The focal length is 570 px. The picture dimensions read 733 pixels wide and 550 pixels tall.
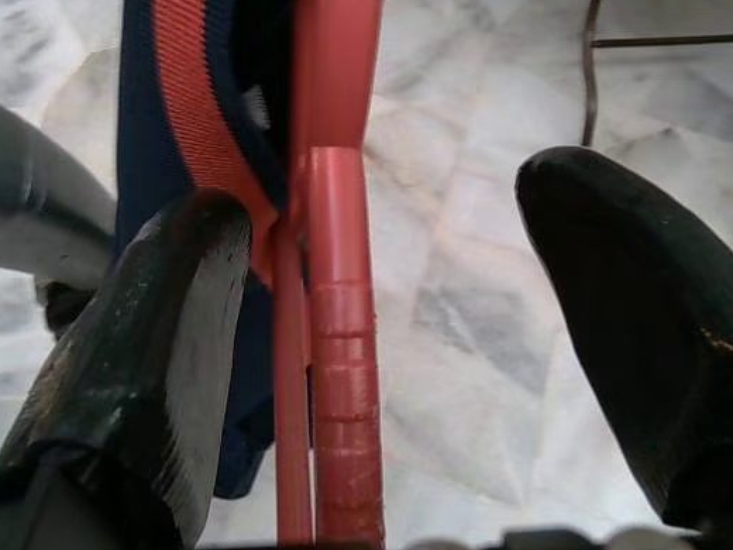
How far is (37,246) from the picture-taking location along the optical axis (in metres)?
0.362

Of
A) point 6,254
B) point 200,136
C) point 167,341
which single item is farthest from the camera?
point 6,254

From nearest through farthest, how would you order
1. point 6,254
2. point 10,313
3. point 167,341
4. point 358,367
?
point 167,341 < point 358,367 < point 6,254 < point 10,313

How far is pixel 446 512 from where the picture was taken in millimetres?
828

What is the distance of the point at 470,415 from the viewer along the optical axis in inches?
35.20

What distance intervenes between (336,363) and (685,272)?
0.049 m

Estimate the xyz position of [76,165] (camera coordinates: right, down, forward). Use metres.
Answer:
(-0.202, -0.076, 0.383)

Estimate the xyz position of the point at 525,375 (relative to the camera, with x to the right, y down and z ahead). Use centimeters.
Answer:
(25.5, 16.2, 93.9)

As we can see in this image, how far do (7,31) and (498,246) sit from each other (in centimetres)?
99.2

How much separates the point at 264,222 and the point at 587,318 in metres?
0.069

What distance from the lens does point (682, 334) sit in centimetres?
6.5

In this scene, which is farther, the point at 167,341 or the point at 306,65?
the point at 306,65

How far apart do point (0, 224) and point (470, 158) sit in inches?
35.78

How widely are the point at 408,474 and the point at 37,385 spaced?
830 millimetres

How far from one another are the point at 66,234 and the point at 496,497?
709mm

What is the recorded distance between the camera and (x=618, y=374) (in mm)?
77

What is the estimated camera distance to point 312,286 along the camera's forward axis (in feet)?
0.309

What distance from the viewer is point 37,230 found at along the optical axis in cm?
35.0

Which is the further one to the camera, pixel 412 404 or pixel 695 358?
pixel 412 404

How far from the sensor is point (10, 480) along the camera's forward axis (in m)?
0.060

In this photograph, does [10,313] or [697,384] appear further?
[10,313]

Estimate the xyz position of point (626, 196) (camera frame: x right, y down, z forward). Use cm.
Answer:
(3.5, -1.1, 7.8)

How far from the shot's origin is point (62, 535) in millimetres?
61
